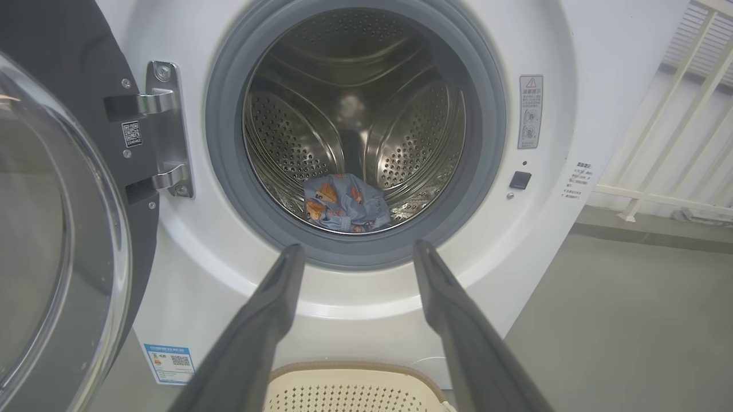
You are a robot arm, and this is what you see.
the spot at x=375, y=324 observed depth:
43 cm
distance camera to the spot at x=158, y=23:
24 cm
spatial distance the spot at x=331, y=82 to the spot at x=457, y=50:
38 cm
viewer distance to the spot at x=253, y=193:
33 cm
